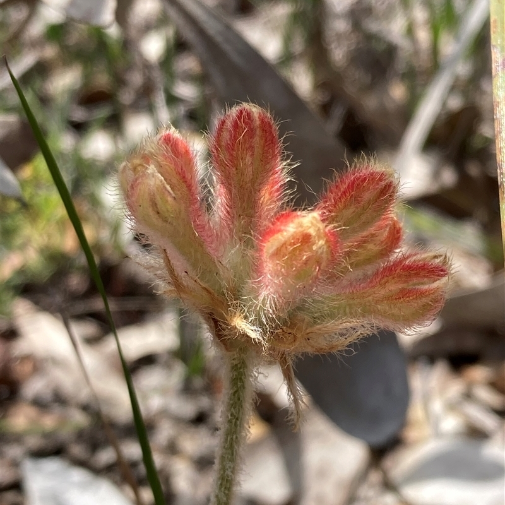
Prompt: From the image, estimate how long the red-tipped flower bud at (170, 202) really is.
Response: 2.0 cm

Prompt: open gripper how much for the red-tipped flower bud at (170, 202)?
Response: 0.9 cm

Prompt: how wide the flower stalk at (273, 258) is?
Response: 4.4 cm

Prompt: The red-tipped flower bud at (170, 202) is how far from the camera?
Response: 11.6 cm

